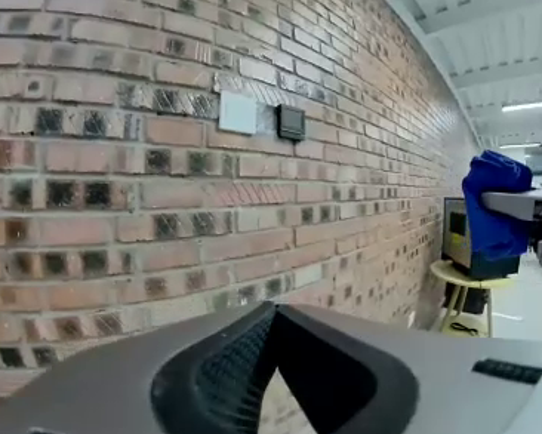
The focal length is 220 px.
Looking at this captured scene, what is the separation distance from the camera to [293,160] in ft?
1.913

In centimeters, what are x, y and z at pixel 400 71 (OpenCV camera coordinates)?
(75.1, -81.7, 102.1)

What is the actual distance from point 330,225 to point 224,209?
373mm

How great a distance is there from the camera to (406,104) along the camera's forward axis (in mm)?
1064

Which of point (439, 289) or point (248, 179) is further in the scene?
point (439, 289)

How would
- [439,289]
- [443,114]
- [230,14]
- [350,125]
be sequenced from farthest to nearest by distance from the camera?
[439,289], [443,114], [350,125], [230,14]

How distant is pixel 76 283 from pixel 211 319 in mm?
387

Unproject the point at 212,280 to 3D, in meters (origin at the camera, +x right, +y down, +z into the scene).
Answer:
(-0.127, 0.141, 0.475)

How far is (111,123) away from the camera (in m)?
0.322

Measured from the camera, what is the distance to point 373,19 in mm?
837

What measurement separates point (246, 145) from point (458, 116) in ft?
10.911

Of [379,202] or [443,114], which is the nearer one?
[379,202]

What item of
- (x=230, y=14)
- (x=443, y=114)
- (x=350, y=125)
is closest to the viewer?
(x=230, y=14)

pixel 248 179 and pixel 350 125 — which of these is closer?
pixel 248 179

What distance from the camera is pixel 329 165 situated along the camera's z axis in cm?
67.5

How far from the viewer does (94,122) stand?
0.995ft

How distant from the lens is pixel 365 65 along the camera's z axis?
0.783 metres

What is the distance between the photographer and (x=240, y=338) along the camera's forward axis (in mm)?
81

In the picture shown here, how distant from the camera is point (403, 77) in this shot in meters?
1.046

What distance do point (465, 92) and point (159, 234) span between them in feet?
13.268

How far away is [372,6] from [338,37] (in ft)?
1.816

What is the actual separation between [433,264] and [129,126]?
76.54 inches

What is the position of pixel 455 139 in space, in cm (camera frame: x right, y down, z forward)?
(212.5, -83.8, 205.0)
